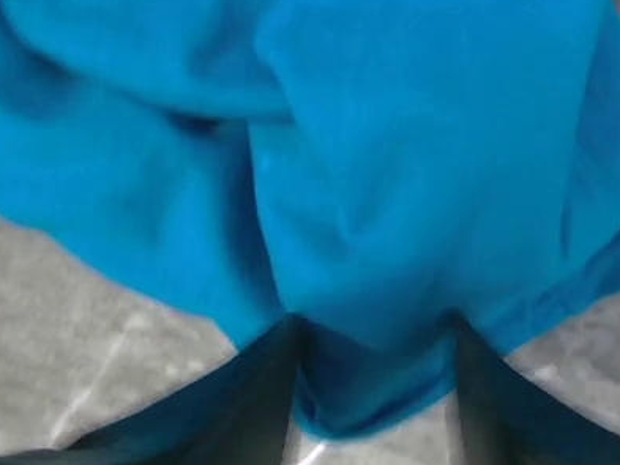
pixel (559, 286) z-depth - 15 cm
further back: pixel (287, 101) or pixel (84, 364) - pixel (84, 364)
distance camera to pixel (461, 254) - 13 cm
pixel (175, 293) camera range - 17 cm
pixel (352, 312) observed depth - 14 cm
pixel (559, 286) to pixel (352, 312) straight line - 5 cm
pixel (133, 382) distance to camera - 24 cm
